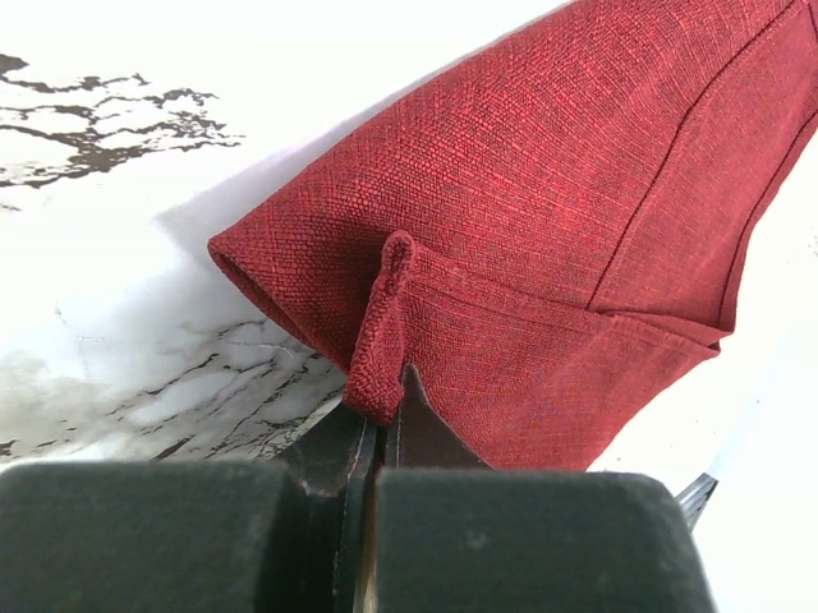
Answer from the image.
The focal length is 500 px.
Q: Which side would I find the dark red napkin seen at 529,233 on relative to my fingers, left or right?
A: Right
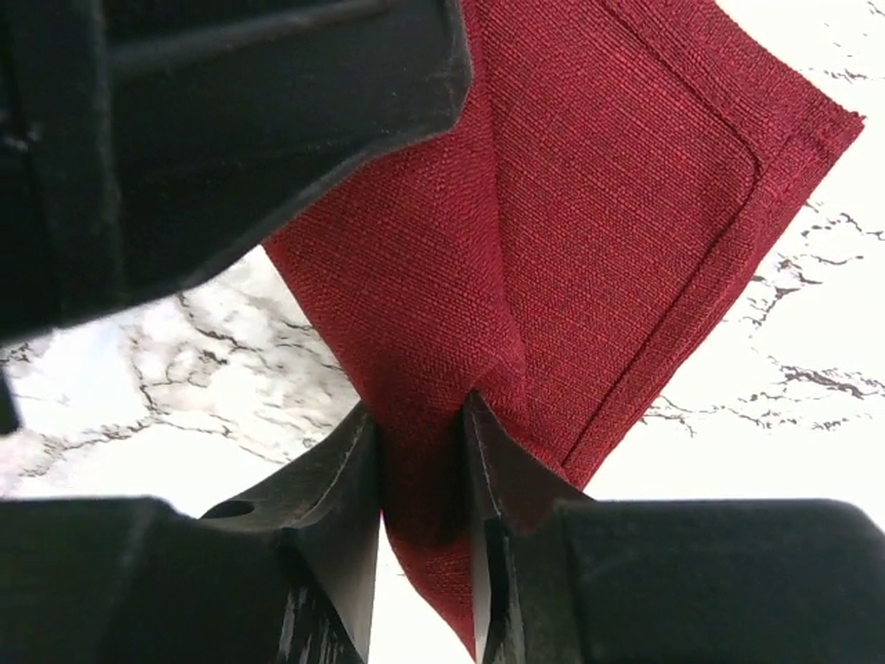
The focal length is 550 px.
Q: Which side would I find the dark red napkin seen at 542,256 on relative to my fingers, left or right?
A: Right
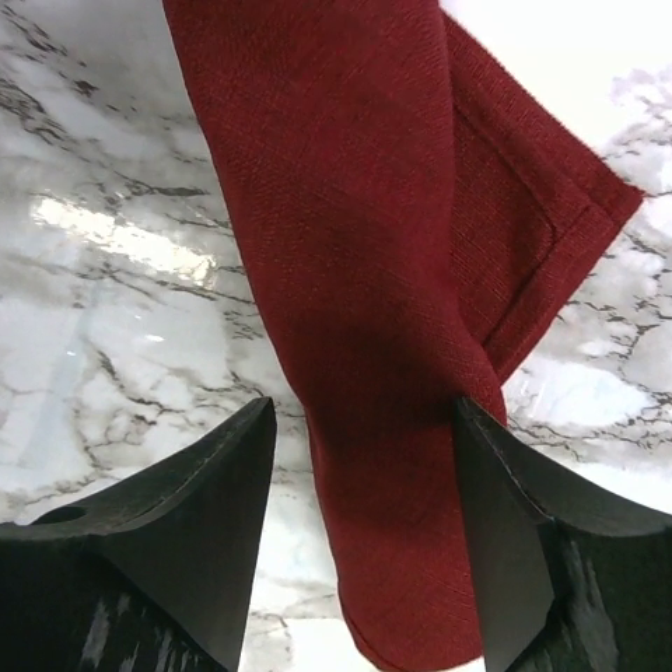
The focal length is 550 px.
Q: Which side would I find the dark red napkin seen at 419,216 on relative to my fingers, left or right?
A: Right
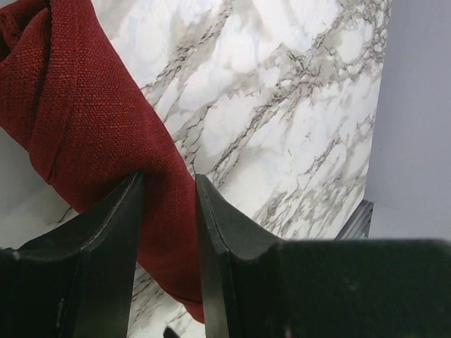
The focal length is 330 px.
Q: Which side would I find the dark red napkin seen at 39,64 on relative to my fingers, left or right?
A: Left
